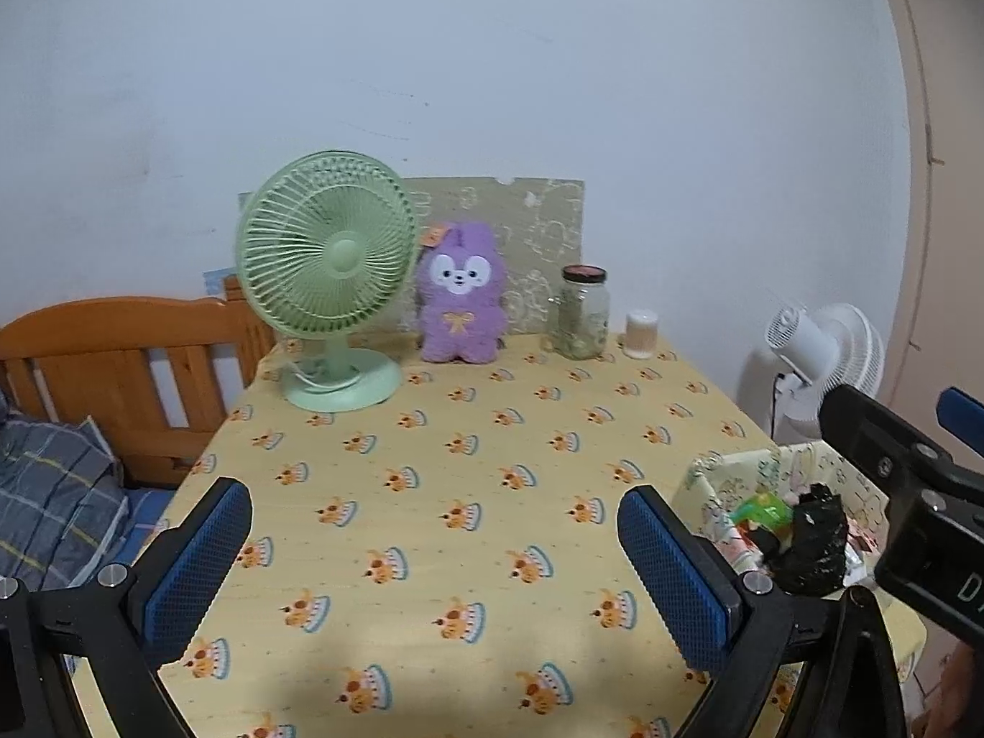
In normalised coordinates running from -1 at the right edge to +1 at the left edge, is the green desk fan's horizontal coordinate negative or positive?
positive
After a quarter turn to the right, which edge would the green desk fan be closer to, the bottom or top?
top
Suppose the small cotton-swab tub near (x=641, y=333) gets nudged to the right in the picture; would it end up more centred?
no
